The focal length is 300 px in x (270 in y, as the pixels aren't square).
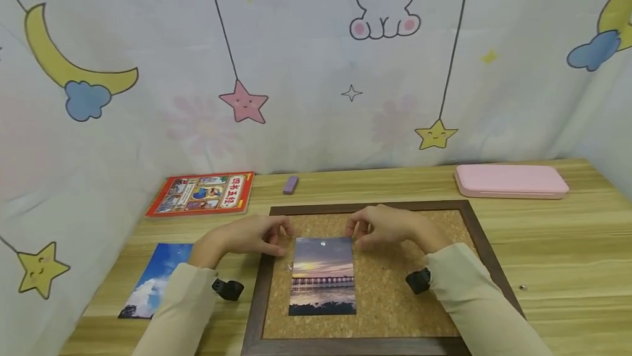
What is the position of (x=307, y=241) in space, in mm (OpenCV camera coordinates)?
(-15, 129, 555)

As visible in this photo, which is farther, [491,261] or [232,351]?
[491,261]

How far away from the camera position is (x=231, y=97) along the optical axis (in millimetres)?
605

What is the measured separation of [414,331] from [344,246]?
0.599ft

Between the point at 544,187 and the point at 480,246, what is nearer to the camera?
the point at 480,246

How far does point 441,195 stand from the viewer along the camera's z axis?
0.610 meters

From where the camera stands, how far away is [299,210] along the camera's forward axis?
2.009ft

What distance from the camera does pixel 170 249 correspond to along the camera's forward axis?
57.4cm

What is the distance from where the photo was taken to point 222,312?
1.562ft

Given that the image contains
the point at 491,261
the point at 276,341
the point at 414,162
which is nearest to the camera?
the point at 276,341

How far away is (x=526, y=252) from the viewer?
0.506 meters

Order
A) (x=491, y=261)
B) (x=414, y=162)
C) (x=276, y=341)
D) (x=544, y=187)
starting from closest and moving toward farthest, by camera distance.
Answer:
(x=276, y=341)
(x=491, y=261)
(x=544, y=187)
(x=414, y=162)

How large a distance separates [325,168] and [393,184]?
170 mm

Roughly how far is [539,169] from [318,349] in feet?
1.922

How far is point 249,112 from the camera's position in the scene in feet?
2.032

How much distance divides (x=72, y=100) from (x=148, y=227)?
11.09 inches

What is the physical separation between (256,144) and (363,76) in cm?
27.9

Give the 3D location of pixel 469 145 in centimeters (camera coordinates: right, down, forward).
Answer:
(34.3, -8.1, 66.2)

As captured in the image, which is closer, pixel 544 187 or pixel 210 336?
pixel 210 336

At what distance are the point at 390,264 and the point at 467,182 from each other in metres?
0.271

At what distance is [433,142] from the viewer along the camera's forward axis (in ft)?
2.121

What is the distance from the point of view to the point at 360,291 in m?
0.469

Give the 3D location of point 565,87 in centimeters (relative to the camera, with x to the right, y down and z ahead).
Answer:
(47.2, -18.9, 55.7)
